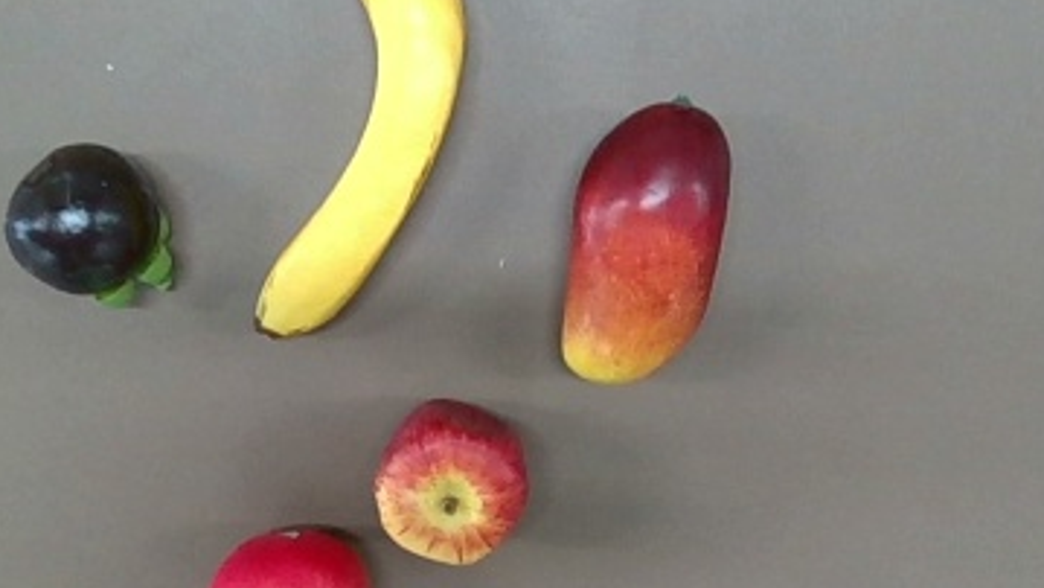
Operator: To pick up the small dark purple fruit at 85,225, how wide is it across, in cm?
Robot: around 6.1 centimeters
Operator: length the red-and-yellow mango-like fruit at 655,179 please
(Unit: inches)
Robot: around 4.5 inches
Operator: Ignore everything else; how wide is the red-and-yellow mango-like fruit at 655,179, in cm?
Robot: around 5.9 centimeters
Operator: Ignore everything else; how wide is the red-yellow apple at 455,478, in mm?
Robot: around 64 millimeters
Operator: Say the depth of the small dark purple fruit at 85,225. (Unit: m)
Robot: around 0.455 meters
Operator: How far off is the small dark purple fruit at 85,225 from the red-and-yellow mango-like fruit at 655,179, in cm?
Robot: around 23.0 centimeters
